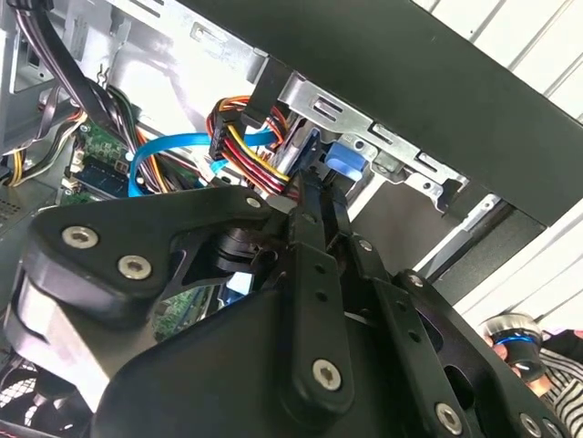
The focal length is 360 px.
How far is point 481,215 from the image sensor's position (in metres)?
0.153

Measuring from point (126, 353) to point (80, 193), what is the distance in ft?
1.049

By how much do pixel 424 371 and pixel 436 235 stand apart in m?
0.103

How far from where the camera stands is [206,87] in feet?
0.976

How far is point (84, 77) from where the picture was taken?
18.0cm

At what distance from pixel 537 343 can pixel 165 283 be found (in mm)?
465

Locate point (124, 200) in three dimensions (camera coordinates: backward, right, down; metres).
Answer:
(-0.088, -0.040, -0.004)

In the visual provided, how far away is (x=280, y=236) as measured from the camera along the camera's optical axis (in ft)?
0.383

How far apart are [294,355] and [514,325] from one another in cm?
43.2

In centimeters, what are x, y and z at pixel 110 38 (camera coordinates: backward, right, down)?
(-22.5, -11.3, -11.2)

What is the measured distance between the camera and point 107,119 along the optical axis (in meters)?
0.223

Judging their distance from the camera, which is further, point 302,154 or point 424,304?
point 302,154

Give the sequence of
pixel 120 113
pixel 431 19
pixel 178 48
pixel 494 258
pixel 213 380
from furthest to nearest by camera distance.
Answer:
pixel 178 48, pixel 120 113, pixel 494 258, pixel 431 19, pixel 213 380

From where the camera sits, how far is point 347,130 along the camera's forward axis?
0.445 ft

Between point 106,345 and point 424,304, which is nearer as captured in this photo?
point 106,345

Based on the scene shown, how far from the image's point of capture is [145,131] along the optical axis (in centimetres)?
30.8

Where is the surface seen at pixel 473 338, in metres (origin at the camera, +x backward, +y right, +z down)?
(-0.104, 0.053, 0.035)

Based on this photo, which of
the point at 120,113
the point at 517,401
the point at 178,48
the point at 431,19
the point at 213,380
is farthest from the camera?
the point at 178,48

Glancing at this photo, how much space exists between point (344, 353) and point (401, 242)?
5.74 inches

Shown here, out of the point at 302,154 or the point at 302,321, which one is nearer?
the point at 302,321

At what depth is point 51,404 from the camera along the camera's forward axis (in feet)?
1.071

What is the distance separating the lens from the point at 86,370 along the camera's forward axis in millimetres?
66

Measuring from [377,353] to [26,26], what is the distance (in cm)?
19.0
